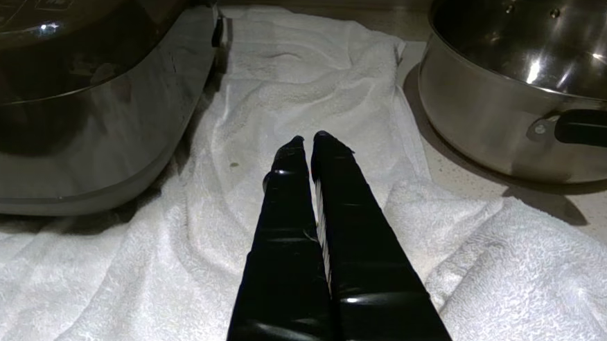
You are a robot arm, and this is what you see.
lens-to-spot at (411, 203) distance: 14.2 in
depth of the spot at (170, 12): 13.3 in
viewer distance to the spot at (261, 31): 23.2 in
the spot at (202, 73) depth from viewpoint: 17.4 in
direct distance the spot at (202, 73)–the spot at (107, 9): 6.7 in
the spot at (152, 90) depth value: 12.8 in
